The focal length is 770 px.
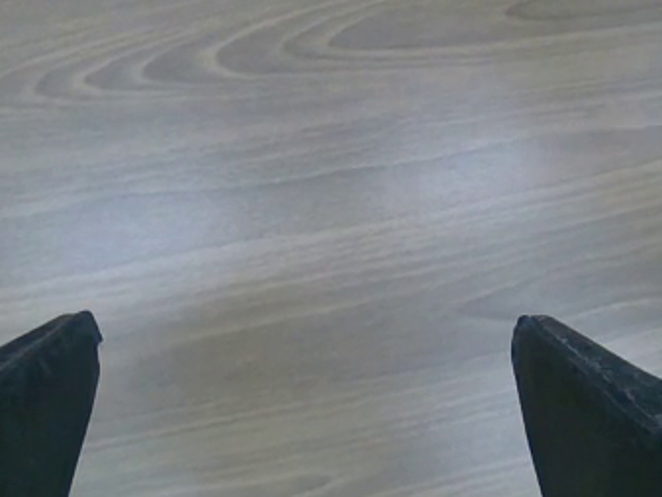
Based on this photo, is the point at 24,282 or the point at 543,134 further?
the point at 543,134

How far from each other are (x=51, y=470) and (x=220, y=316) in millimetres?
242

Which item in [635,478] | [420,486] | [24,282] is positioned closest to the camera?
[635,478]

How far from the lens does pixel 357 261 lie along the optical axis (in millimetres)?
381

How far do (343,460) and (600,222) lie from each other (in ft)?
0.595

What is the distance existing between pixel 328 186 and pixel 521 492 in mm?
185

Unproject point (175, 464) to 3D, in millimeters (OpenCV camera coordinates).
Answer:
(-74, 103, 365)

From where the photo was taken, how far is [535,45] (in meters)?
0.398

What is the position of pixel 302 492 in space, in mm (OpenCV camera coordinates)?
(-14, 119, 374)

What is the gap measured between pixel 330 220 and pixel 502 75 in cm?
11.8

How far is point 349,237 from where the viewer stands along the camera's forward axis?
0.381 meters

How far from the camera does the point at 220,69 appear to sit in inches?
14.68

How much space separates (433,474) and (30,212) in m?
0.234

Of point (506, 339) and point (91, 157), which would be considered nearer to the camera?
point (91, 157)

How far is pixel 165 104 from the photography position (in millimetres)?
368

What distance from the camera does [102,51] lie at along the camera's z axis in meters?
0.364

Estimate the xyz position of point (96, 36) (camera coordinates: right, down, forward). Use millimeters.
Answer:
(-112, -101, 364)

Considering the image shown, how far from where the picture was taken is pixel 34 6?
36.0 centimetres

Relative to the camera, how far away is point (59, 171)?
1.182 ft

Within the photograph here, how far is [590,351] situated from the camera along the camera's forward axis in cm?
11.9

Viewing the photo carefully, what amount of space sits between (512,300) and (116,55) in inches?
9.06

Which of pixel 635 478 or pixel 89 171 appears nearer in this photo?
pixel 635 478

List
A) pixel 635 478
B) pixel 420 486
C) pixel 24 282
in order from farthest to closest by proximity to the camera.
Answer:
pixel 420 486, pixel 24 282, pixel 635 478
